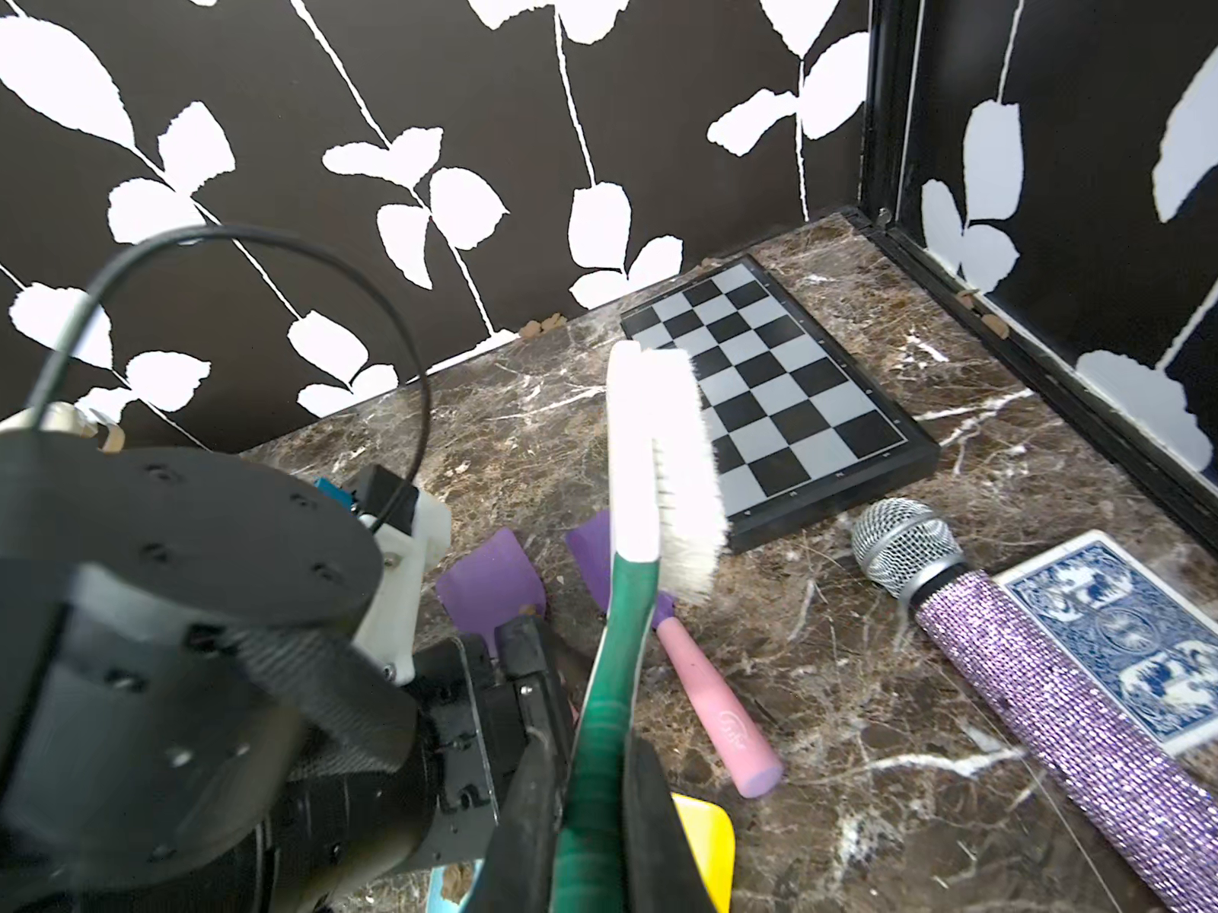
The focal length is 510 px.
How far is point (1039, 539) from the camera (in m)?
0.304
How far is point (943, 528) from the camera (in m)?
0.284
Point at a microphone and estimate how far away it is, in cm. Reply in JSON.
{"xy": [1187, 847], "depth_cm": 19.0}
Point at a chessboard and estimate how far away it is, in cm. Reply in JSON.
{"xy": [817, 442], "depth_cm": 36.0}
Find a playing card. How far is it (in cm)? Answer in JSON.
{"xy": [1187, 679], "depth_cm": 23.1}
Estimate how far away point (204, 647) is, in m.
0.084
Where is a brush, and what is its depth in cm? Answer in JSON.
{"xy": [670, 527], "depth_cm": 12.4}
